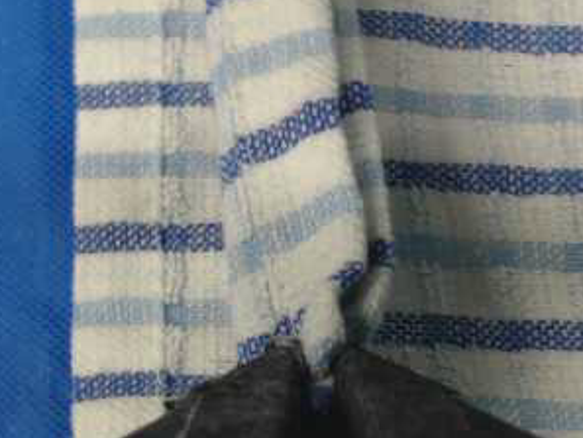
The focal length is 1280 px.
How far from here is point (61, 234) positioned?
221 millimetres

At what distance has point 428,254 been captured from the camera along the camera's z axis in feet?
0.660

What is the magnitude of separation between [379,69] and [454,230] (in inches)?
1.14

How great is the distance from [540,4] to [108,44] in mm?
73

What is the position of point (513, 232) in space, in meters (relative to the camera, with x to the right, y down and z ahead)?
(0.035, 0.002, 0.203)

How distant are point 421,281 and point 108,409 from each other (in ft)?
0.177

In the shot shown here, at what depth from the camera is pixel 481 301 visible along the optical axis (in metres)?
0.200

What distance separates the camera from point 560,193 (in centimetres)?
20.5

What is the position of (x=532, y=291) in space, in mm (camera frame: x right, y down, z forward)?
(38, 11, 200)

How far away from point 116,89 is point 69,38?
0.018m

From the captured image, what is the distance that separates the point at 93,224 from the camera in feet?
0.698

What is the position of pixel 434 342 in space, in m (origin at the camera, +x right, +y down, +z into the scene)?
(0.022, 0.019, 0.198)

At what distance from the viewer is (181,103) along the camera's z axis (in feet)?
0.715

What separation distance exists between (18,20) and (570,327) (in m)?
0.111

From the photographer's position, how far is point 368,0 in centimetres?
21.1

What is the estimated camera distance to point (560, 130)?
20.9 centimetres

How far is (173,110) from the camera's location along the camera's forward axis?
0.714ft

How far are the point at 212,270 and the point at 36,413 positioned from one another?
0.039 metres
